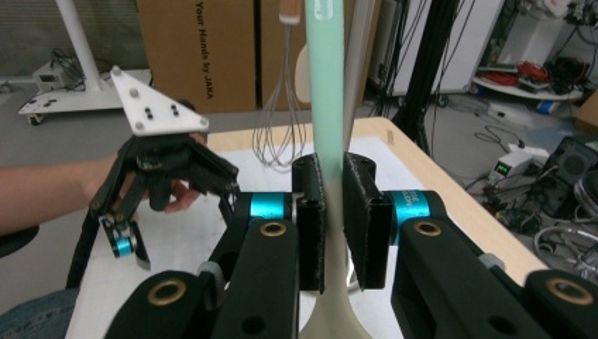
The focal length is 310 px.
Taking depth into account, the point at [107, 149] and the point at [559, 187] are 226 cm apart.
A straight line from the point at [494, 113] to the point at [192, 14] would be 223 cm long.
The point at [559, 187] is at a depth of 138 cm.
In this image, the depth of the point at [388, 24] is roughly 208 cm.
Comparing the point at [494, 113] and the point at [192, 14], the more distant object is the point at [494, 113].
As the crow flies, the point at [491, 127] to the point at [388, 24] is 102 cm.
